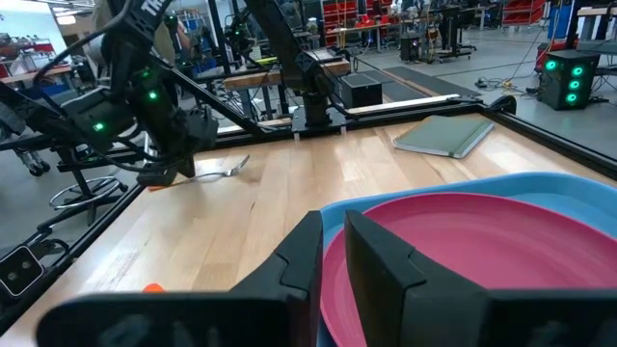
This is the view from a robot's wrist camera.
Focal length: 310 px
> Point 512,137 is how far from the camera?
I'd say 22.4in.
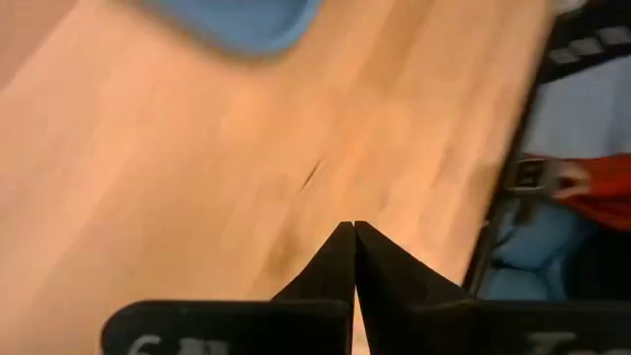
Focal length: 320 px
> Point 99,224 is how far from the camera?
I'd say 9.7in.
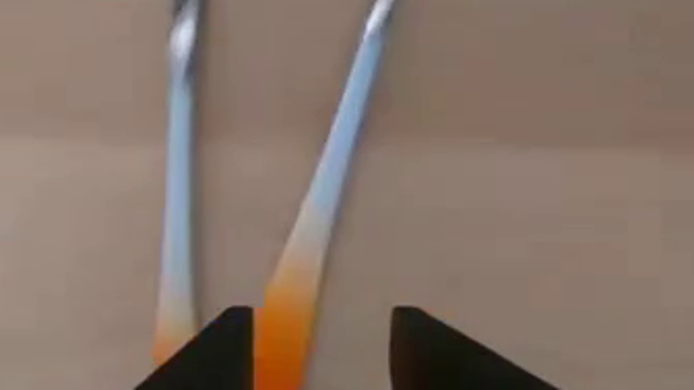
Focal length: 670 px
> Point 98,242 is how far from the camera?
I'd say 5.6in.
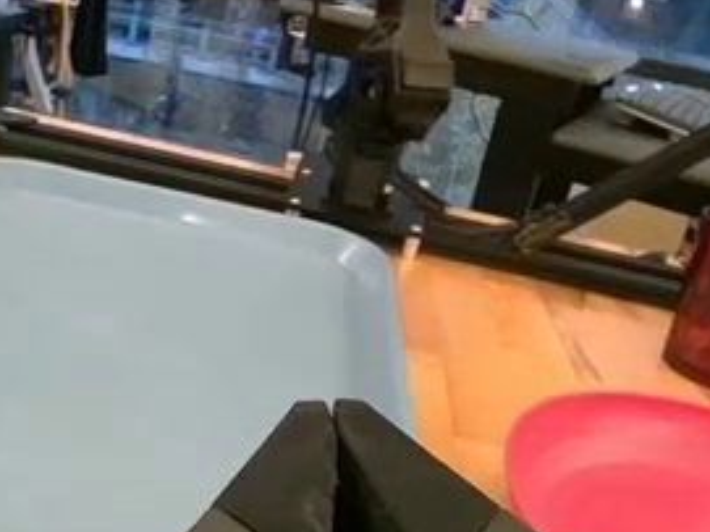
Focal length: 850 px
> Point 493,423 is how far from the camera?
I'd say 20.7in.
